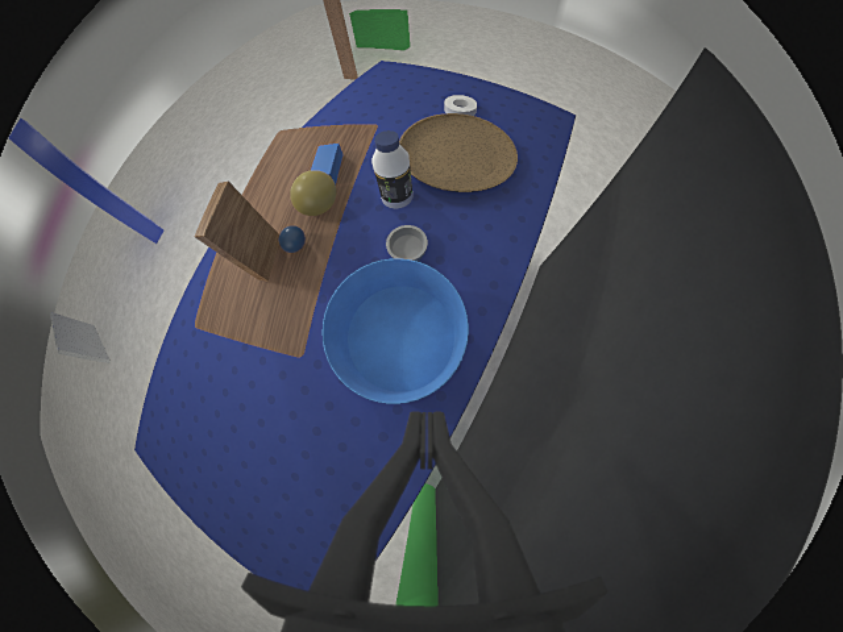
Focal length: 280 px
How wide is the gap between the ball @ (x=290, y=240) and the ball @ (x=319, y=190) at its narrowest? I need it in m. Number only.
0.022

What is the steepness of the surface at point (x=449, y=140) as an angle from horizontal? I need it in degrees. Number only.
0

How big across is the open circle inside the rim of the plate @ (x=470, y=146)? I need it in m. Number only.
0.201

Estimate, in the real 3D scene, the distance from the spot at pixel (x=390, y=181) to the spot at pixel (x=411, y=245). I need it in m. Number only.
0.097

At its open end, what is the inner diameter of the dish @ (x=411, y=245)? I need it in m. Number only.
0.049

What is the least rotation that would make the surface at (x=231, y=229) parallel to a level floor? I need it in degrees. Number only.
90

